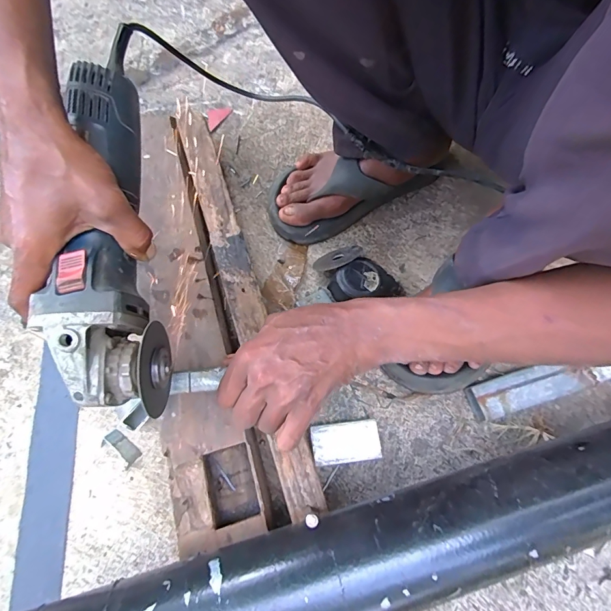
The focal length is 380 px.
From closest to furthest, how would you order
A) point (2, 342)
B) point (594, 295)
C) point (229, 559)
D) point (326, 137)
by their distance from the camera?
point (594, 295)
point (229, 559)
point (2, 342)
point (326, 137)

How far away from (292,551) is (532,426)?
0.29 m

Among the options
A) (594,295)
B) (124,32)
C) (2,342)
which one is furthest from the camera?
(2,342)

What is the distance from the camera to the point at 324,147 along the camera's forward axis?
0.54 meters

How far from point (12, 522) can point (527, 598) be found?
0.48 metres

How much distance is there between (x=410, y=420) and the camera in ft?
1.33

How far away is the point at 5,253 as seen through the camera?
46.7 cm

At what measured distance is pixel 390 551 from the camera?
9.81 inches

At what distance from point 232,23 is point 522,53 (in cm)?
49.4

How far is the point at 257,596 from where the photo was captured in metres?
0.24

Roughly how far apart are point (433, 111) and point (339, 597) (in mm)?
414

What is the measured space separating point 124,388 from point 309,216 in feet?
0.92

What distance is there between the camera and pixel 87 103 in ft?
0.97

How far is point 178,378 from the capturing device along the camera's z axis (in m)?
0.32

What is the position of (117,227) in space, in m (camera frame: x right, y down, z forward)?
(-0.132, -0.054, 0.268)

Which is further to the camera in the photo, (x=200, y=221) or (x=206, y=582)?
(x=200, y=221)

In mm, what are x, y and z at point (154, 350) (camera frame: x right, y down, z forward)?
(-110, 33, 279)

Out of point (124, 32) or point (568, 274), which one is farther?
point (124, 32)

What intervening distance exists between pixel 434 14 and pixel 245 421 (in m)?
0.34

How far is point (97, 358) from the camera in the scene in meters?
0.26

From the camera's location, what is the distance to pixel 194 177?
43.8 cm

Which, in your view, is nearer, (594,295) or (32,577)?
(594,295)

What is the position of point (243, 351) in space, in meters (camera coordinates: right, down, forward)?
(-0.047, 0.035, 0.292)
